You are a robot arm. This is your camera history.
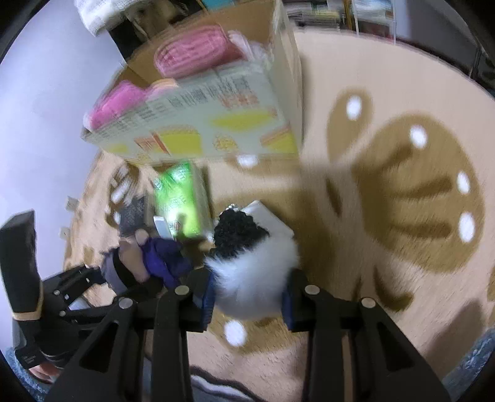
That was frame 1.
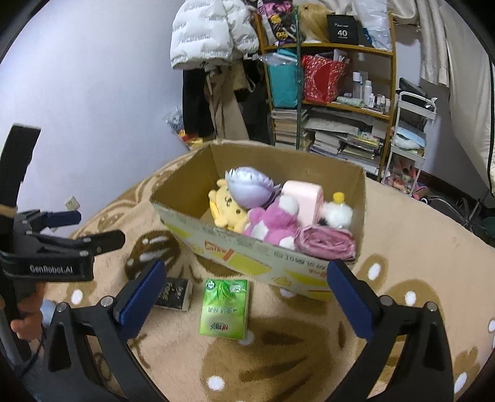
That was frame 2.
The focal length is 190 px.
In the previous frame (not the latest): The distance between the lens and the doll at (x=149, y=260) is 14 centimetres.
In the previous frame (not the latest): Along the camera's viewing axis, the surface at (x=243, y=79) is 9 centimetres out.
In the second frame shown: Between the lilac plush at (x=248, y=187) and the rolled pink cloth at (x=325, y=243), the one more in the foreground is the rolled pink cloth.
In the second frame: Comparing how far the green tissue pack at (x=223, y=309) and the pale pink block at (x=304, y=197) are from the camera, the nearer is the green tissue pack.
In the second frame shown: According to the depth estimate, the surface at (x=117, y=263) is 29 centimetres from the camera.
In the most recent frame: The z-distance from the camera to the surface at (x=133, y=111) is 94 centimetres.
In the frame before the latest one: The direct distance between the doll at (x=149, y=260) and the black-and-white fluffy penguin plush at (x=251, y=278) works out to 9 centimetres.
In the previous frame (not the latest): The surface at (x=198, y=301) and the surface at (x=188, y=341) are 15 centimetres apart.
